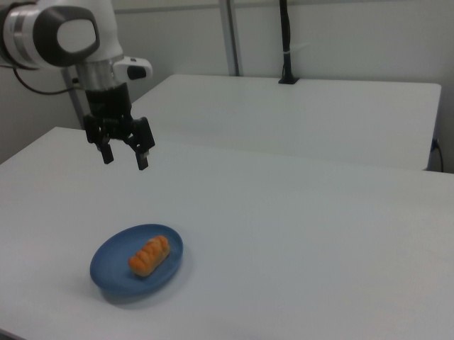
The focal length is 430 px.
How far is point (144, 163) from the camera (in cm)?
82.4
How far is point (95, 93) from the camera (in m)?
0.769
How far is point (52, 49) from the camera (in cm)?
63.4
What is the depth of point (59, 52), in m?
0.641
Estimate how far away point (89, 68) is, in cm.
72.9
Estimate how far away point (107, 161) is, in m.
0.876
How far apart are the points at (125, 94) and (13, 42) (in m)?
0.202
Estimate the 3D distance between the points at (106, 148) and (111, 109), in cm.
12.3
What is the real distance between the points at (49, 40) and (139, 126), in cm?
21.3
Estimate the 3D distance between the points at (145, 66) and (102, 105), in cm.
10.4
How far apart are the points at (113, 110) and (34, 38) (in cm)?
18.7
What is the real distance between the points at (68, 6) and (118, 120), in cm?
21.5
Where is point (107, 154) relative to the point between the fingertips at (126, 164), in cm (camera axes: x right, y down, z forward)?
-4.1, -2.0, 1.1
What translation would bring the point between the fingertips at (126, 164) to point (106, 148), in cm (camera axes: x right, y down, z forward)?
-4.2, -3.3, 0.7
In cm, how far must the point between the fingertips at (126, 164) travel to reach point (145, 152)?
6.5
